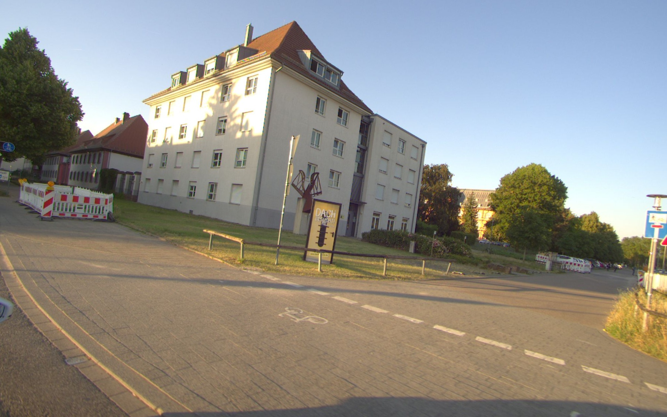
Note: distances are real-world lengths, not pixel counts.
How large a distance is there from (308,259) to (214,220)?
1729 cm

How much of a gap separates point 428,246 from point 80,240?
68.4 feet

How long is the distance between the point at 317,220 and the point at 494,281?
31.1 feet

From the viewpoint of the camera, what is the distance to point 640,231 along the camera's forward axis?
26.4 feet

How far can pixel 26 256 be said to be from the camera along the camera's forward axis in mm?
7059

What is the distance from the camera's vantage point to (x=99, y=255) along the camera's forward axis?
26.7 feet

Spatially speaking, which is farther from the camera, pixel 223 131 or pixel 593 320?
pixel 223 131

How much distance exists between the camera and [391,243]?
27.2m

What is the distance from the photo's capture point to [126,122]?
60.6 metres

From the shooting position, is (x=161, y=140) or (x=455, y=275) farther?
(x=161, y=140)

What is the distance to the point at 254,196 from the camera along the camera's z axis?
80.5ft

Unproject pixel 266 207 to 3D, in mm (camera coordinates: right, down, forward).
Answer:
(-5084, -694, 25377)

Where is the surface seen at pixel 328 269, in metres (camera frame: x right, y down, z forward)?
(-0.22, 1.55, 10.70)

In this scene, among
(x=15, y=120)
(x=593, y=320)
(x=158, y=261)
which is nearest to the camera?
(x=158, y=261)

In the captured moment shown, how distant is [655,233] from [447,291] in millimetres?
5039

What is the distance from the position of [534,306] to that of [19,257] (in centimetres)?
1285

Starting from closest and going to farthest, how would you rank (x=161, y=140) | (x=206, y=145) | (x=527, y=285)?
(x=527, y=285)
(x=206, y=145)
(x=161, y=140)

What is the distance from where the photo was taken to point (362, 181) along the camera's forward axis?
34.4 meters

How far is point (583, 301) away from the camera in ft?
45.6

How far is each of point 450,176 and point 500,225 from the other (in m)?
13.9

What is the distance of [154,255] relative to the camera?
912cm

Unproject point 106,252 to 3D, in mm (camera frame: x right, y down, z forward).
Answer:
(-5803, 830, 8684)

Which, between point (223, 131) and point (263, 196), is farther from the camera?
point (223, 131)
